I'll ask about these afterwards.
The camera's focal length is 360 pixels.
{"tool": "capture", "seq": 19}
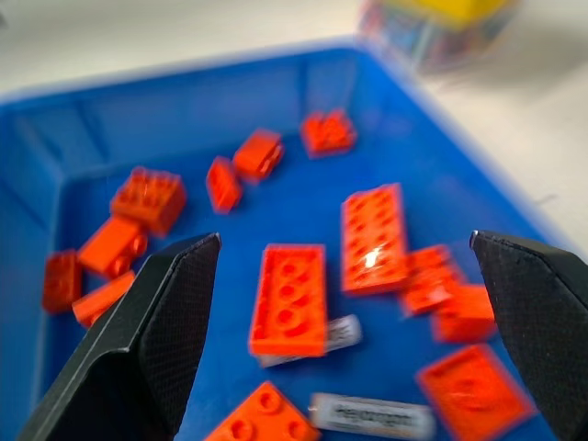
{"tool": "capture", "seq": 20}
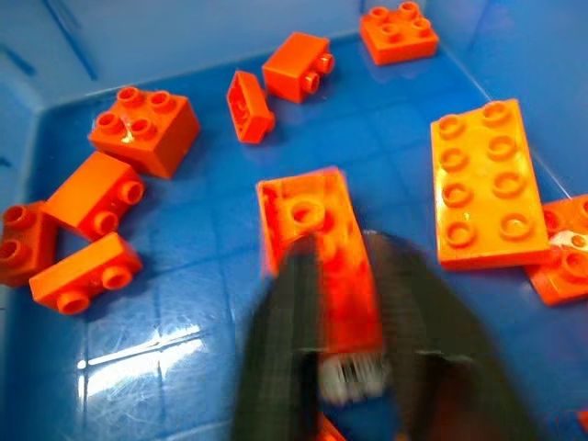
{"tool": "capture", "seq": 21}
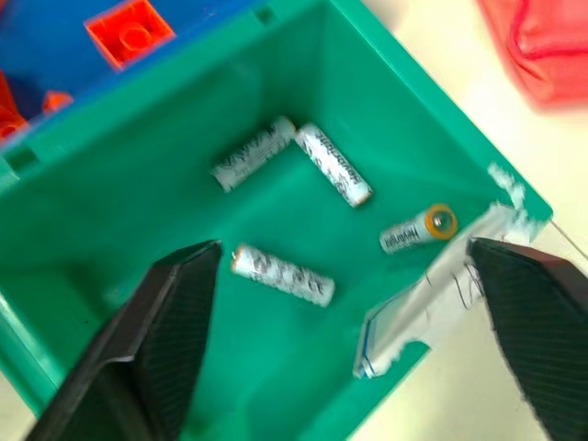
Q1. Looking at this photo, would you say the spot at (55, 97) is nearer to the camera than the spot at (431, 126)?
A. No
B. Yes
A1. A

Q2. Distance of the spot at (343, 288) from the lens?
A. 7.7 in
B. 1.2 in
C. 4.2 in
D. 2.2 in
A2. A

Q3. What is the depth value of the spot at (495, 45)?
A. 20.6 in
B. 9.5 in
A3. B

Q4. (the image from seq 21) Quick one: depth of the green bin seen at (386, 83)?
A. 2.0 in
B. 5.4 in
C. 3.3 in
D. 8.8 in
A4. B

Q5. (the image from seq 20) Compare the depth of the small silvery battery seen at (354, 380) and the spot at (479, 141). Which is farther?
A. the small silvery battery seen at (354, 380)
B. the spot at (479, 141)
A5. B

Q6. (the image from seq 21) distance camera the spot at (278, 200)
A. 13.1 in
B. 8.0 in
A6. B

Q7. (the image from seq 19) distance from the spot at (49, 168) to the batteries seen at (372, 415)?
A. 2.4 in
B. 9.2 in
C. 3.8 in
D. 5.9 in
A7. B

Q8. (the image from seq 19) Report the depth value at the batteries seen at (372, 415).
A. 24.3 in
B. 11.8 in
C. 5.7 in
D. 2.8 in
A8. C

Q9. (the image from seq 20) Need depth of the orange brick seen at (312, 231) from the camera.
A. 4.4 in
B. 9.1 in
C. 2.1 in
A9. A

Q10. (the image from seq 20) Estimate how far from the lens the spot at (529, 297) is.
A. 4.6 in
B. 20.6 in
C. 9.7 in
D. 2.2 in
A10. A

